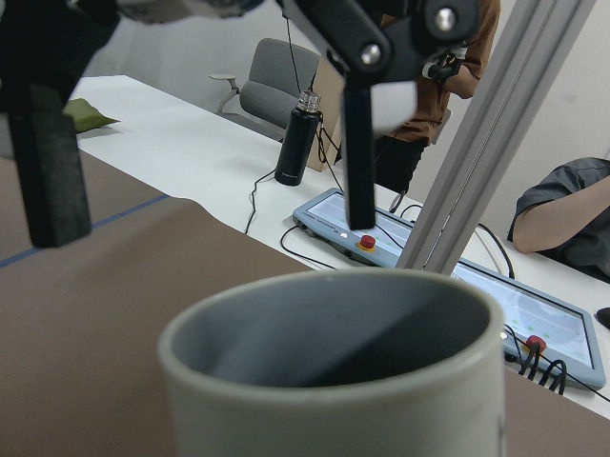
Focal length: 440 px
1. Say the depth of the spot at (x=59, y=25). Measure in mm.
About 148mm.
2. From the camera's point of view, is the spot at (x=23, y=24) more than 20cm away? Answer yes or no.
No.
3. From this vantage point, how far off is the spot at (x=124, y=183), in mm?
About 696mm.
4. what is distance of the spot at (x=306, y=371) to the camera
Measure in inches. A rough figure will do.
About 6in.
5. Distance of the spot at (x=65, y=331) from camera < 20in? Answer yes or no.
Yes.
